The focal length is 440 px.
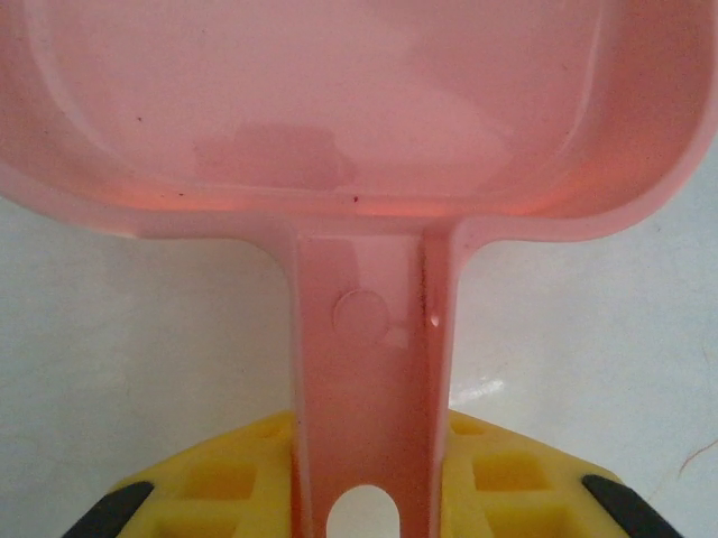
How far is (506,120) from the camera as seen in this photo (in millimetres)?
109

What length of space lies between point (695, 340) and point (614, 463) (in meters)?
0.051

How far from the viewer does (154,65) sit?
0.090 meters

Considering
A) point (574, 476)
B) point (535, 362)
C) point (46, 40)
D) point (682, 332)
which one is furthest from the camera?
point (682, 332)

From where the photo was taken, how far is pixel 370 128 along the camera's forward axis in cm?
10.2

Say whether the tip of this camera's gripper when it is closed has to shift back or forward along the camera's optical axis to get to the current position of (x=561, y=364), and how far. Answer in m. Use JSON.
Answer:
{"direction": "forward", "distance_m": 0.034}

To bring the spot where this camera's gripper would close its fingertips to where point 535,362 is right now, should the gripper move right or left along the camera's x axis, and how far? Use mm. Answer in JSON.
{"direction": "right", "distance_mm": 48}

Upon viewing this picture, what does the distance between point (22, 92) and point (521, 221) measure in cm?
9.3

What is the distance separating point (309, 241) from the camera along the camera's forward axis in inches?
2.65

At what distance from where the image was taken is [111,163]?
0.088 metres

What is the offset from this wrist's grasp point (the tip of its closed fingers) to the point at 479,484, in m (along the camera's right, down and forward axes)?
(0.018, 0.000, -0.023)

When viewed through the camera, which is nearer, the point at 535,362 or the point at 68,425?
the point at 68,425

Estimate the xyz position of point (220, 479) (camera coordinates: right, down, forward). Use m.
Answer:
(-0.023, 0.035, 0.072)

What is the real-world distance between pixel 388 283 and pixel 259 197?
0.039 metres

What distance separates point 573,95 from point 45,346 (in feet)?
0.432

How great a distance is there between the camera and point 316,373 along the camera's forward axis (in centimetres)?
7.1

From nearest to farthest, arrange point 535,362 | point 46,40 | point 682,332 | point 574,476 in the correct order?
1. point 574,476
2. point 46,40
3. point 535,362
4. point 682,332

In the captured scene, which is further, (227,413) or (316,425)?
(227,413)

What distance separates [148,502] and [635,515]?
66mm

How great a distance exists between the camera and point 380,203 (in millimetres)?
102

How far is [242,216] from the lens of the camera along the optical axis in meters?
0.064

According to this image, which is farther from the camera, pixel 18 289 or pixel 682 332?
pixel 682 332

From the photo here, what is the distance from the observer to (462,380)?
0.116 m

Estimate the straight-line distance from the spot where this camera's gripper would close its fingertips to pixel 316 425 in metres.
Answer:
0.025

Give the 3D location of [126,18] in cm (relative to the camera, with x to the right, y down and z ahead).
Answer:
(-4.8, -5.1, 8.9)

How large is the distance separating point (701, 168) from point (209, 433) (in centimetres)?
17.2

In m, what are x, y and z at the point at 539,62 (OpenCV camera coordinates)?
(0.045, -0.051, 0.109)
